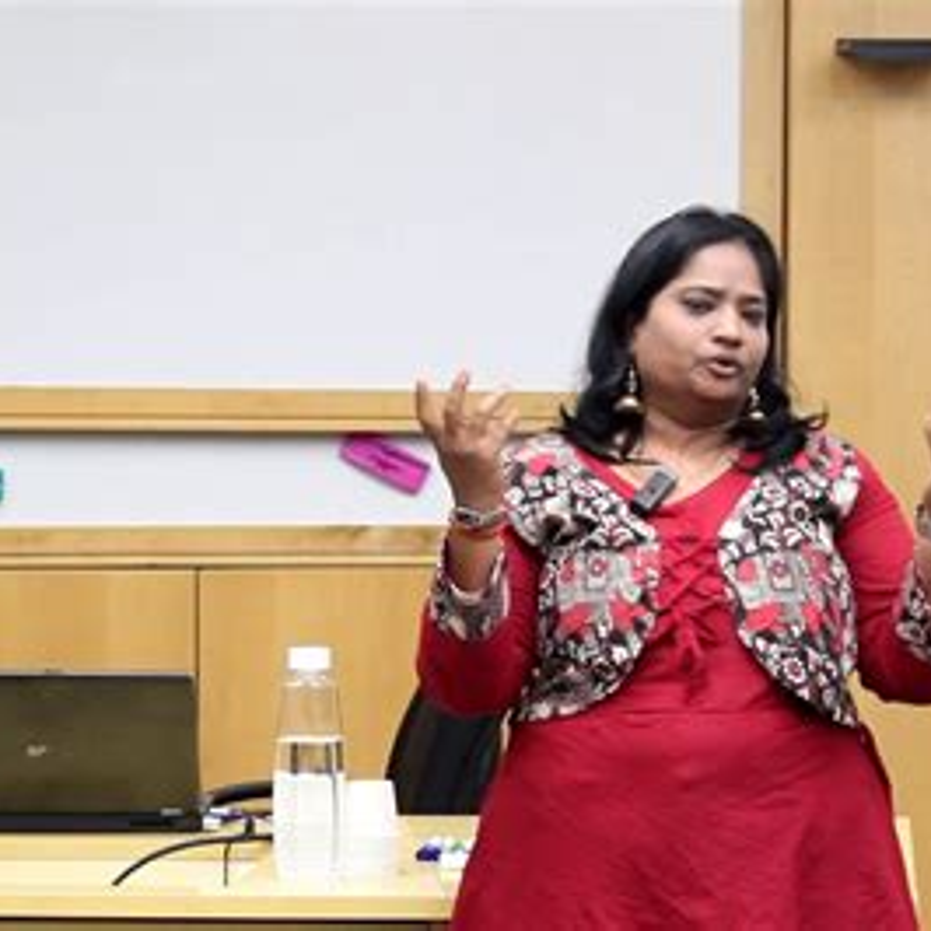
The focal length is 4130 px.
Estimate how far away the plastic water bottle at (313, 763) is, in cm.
460.4
